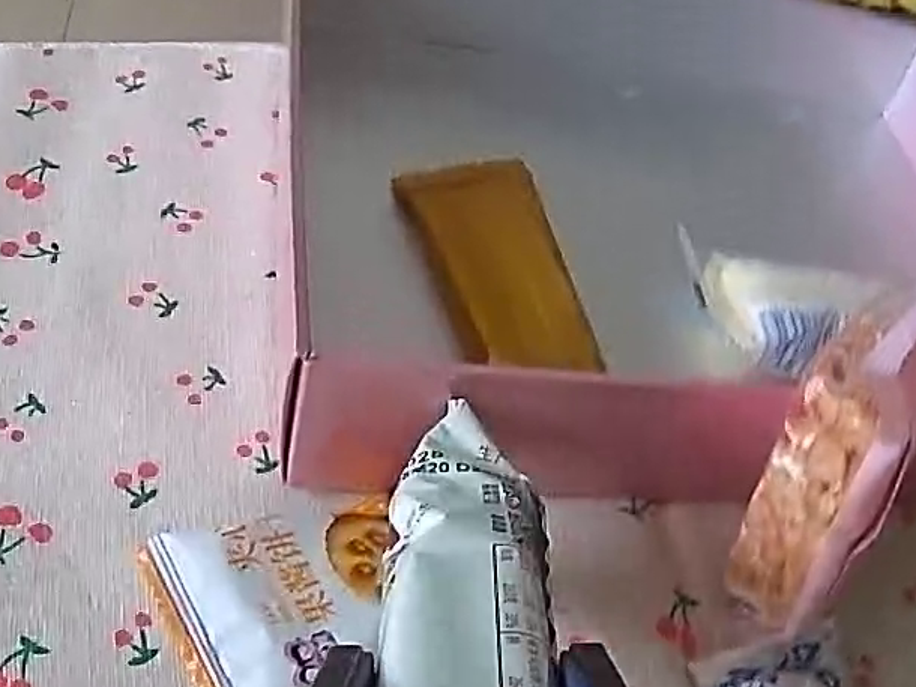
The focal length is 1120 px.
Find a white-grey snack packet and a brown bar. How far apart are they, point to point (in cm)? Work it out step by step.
White-grey snack packet: pixel (467, 624), depth ≈ 13.7 cm
Brown bar: pixel (497, 263), depth ≈ 29.9 cm
Offset in the image plane ≈ 6.6 cm
Depth offset = 29.9 - 13.7 = 16.2 cm
Distance = sqrt(offset in the image plane^2 + depth offset^2) = sqrt(6.6^2 + 16.2^2) = 17.5 cm
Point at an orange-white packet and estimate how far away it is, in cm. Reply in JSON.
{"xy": [250, 594], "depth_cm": 21.9}
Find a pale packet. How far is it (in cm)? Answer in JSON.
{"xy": [775, 301], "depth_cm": 29.8}
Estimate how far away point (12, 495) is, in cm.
24.2
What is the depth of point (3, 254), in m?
0.287
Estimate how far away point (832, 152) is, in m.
0.397
